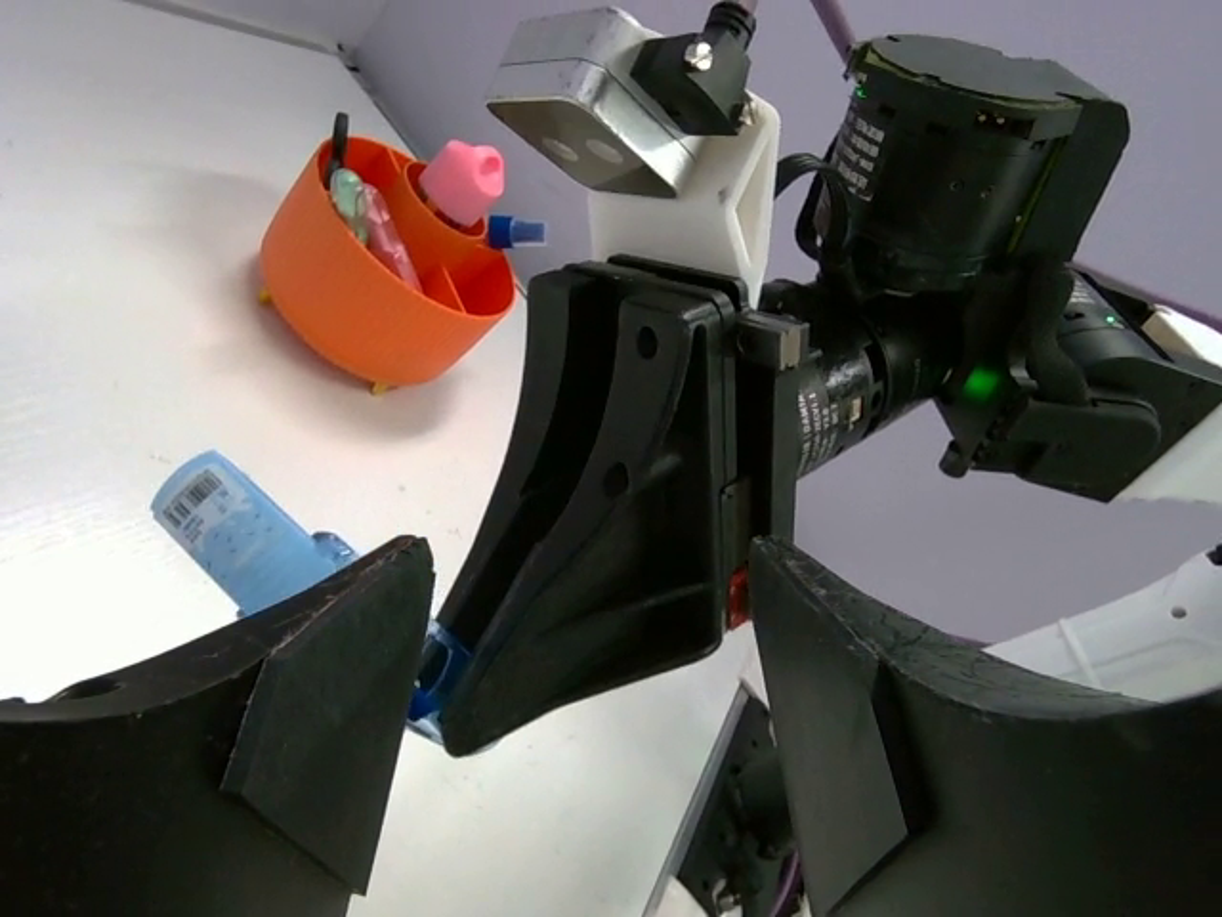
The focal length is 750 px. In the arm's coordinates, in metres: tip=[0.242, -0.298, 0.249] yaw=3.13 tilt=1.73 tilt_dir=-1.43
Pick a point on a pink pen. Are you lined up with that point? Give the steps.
Pink pen: at (388, 247)
Where the gripper would land if it went straight down: (139, 907)
Offset right in the picture ~ -0.051 m (as if seen from straight overhead; perspective puts the point's pixel right of the landing spot)
Offset up in the picture ~ 0.311 m
Picture right, in the arm's axes = (cos(yaw), sin(yaw)) = (cos(3.13), sin(3.13)) = (-1.000, 0.012)
Picture up, in the arm's axes = (-sin(yaw), cos(yaw)) = (-0.012, -1.000)
Move = offset right * picture right + offset up * picture up = -0.051 * (-1.000, 0.012) + 0.311 * (-0.012, -1.000) = (0.047, -0.312) m
Target = tip + move = (0.242, -0.298) + (0.047, -0.312) = (0.289, -0.610) m
Length of the move = sqrt(0.047**2 + (-0.312)**2) = 0.316 m
Lined up (within 0.02 m)? 0.316 >= 0.02, so no
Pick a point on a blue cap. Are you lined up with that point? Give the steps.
Blue cap: at (506, 230)
Where the gripper would land if it went straight down: (139, 907)
Offset right in the picture ~ 0.005 m
Offset up in the picture ~ 0.393 m
Picture right, in the arm's axes = (cos(yaw), sin(yaw)) = (cos(3.13), sin(3.13)) = (-1.000, 0.012)
Picture up, in the arm's axes = (-sin(yaw), cos(yaw)) = (-0.012, -1.000)
Move = offset right * picture right + offset up * picture up = 0.005 * (-1.000, 0.012) + 0.393 * (-0.012, -1.000) = (-0.010, -0.393) m
Target = tip + move = (0.242, -0.298) + (-0.010, -0.393) = (0.232, -0.691) m
Length of the move = sqrt((-0.010)**2 + (-0.393)**2) = 0.393 m
Lined up (within 0.02 m)? 0.393 >= 0.02, so no
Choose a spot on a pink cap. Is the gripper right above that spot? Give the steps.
Pink cap: at (464, 176)
Where the gripper would land if it went straight down: (139, 907)
Offset right in the picture ~ -0.040 m (as if seen from straight overhead; perspective puts the point's pixel right of the landing spot)
Offset up in the picture ~ 0.337 m
Picture right, in the arm's axes = (cos(yaw), sin(yaw)) = (cos(3.13), sin(3.13)) = (-1.000, 0.012)
Picture up, in the arm's axes = (-sin(yaw), cos(yaw)) = (-0.012, -1.000)
Move = offset right * picture right + offset up * picture up = -0.040 * (-1.000, 0.012) + 0.337 * (-0.012, -1.000) = (0.036, -0.337) m
Target = tip + move = (0.242, -0.298) + (0.036, -0.337) = (0.278, -0.635) m
Length of the move = sqrt(0.036**2 + (-0.337)**2) = 0.339 m
Lined up (within 0.02 m)? 0.339 >= 0.02, so no
